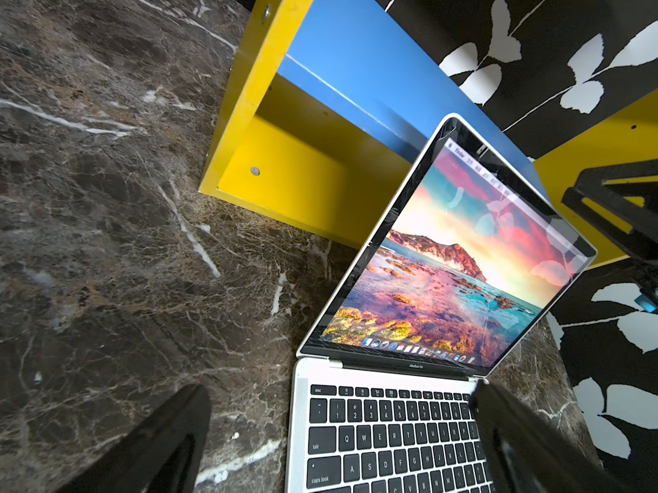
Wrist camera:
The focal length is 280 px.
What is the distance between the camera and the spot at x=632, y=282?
Measured from the camera, the spot at x=632, y=282 is 57.5 centimeters away.
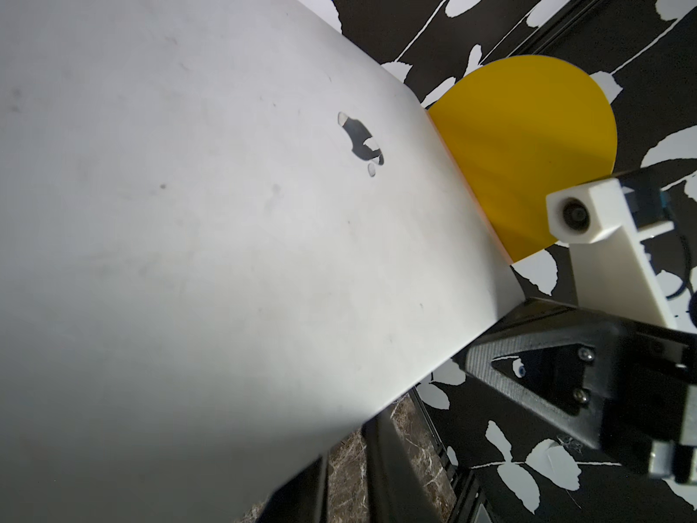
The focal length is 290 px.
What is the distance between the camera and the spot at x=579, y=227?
Measured from the camera, the spot at x=579, y=227 is 16.3 centimeters away.
